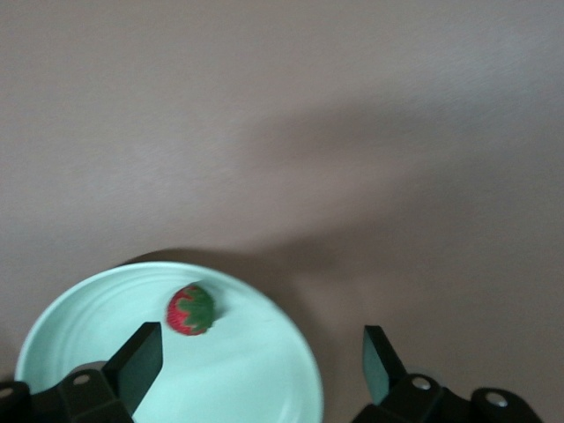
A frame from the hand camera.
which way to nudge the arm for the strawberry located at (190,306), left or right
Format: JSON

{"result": "left"}

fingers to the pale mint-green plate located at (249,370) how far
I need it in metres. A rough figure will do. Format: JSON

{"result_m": 0.09}

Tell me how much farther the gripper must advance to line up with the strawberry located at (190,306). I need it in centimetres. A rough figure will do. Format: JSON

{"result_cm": 4}

